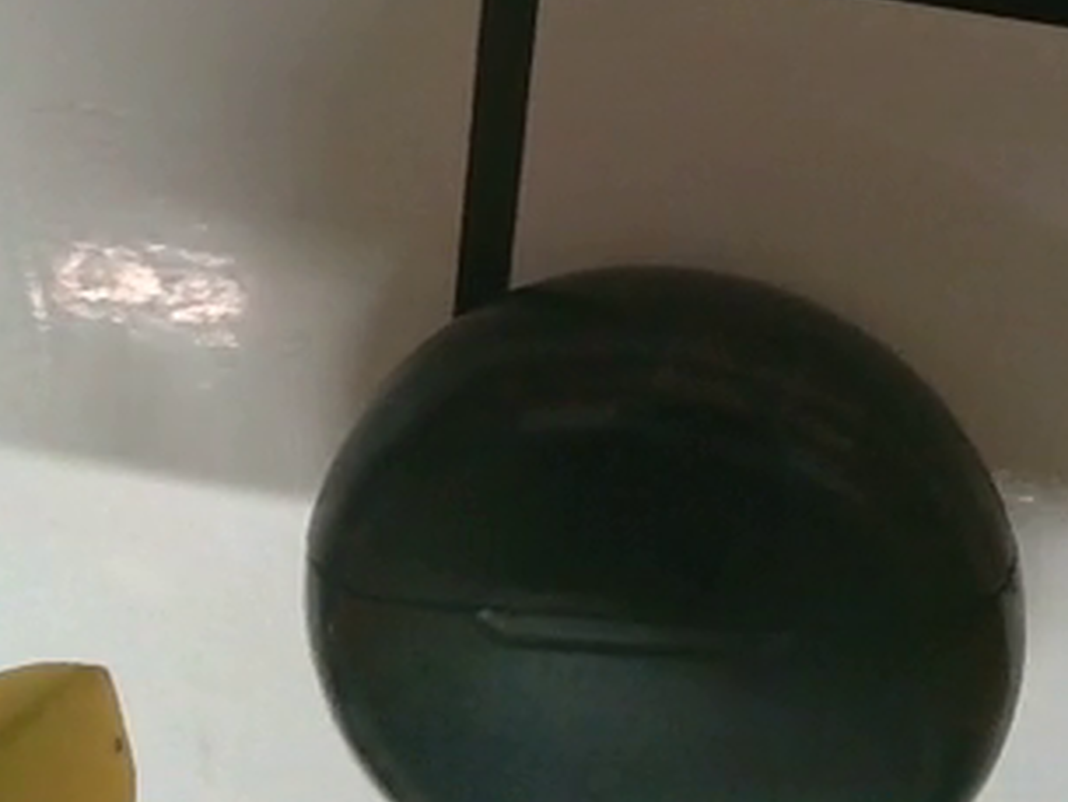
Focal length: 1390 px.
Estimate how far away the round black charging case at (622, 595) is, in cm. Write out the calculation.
True span: about 4.9 cm
Edges: (310, 570), (1025, 629)
Span in pixels = sqrt((1025 - 310)^2 + (629 - 570)^2) = 717 px
Depth = focal length * true span / span in pixels = 1390 * 4.9 / 717 = 9.5 cm
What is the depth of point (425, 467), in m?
0.09
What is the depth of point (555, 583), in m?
0.09
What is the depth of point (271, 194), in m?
0.10
